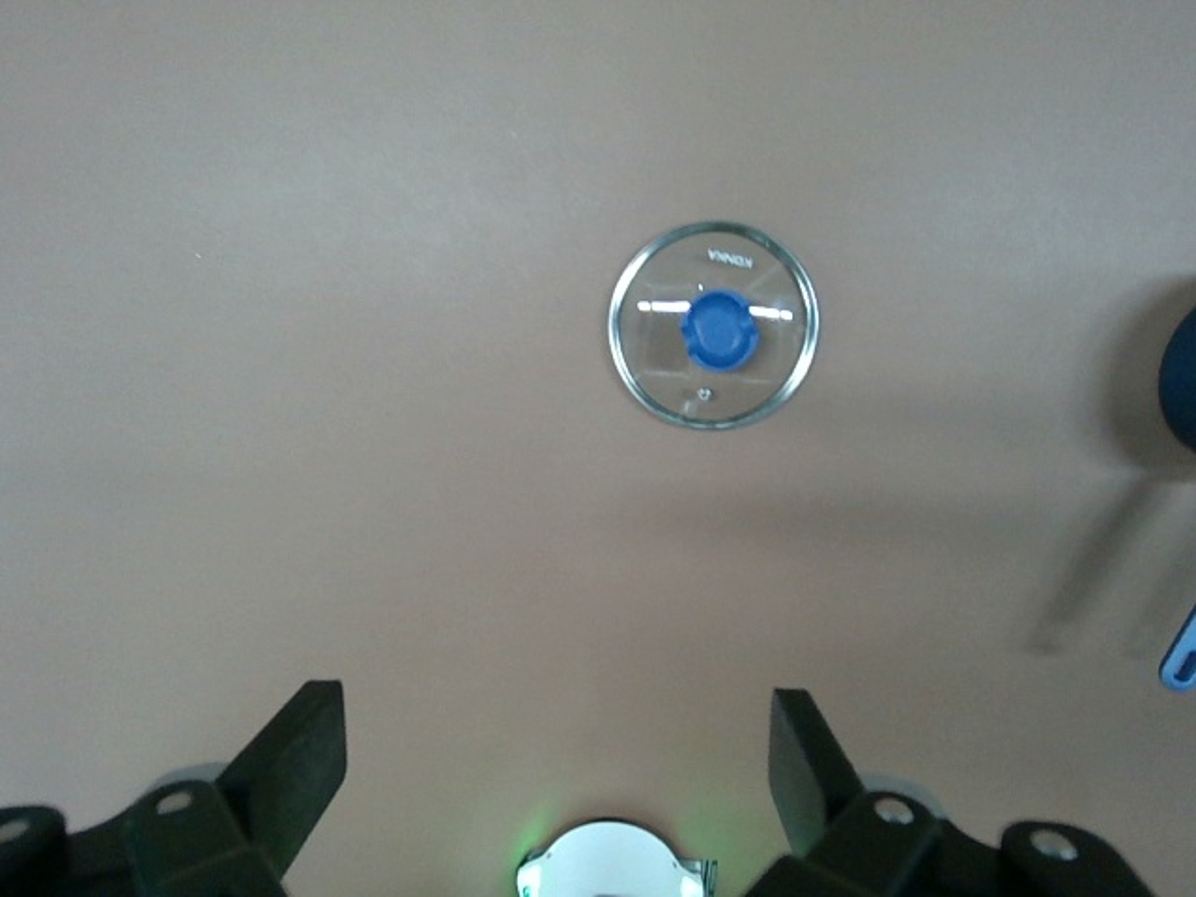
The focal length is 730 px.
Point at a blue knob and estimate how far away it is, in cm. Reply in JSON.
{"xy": [720, 331], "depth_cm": 55.3}
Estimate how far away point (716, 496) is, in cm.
64.1
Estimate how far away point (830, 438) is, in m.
0.625
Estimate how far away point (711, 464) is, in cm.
63.5
